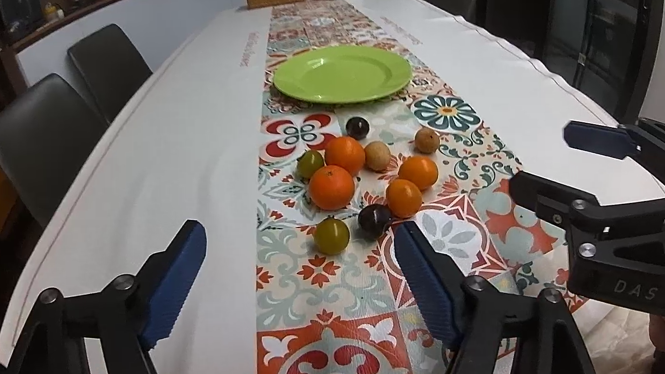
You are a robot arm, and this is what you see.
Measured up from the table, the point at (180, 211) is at 0.0 centimeters.
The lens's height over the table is 20.3 centimeters.
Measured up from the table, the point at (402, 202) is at 2.0 centimeters.
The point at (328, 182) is 3.0 centimeters above the table.
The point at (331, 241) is 1.7 centimeters above the table.
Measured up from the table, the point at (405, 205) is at 1.8 centimeters.
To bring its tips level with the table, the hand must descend 9.6 centimeters.
